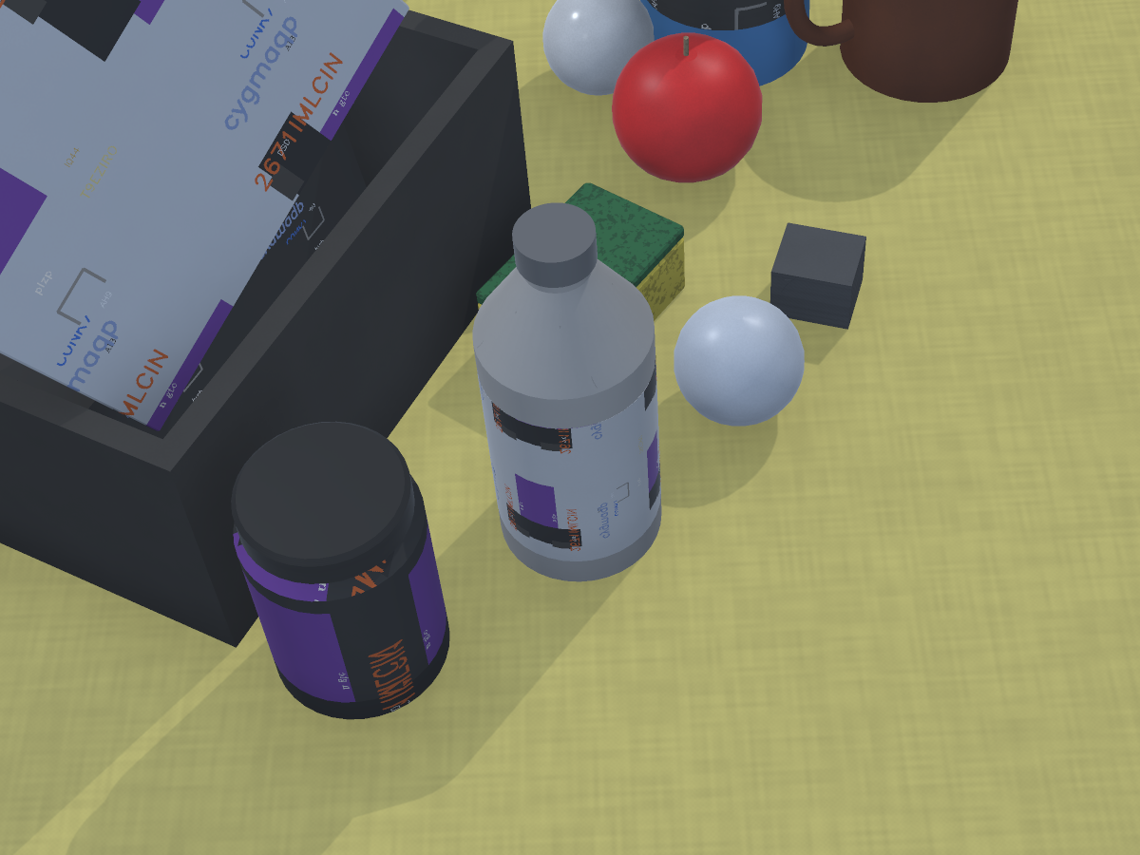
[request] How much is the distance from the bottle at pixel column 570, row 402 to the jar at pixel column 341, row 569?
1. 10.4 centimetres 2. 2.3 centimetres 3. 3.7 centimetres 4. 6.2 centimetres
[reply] 1
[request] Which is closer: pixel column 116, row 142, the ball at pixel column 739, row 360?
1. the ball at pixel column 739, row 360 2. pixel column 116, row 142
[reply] 2
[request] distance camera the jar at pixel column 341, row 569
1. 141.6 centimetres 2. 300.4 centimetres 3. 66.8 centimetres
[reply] 3
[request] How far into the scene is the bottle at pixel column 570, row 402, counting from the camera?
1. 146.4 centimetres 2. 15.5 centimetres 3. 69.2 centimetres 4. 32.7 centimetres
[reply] 3
